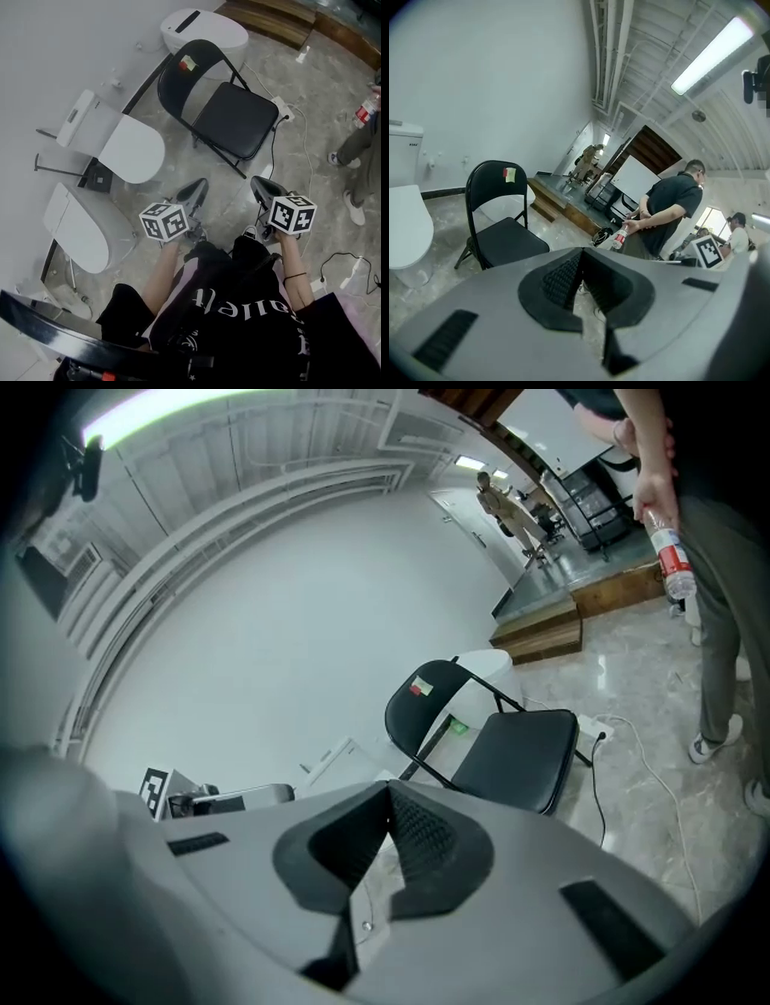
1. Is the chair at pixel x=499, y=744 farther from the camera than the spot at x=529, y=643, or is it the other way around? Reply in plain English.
I'd go with the spot at x=529, y=643.
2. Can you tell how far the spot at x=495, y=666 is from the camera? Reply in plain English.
That's 0.97 m.
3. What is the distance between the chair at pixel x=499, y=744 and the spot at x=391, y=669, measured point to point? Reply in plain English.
Just about 1.06 m.
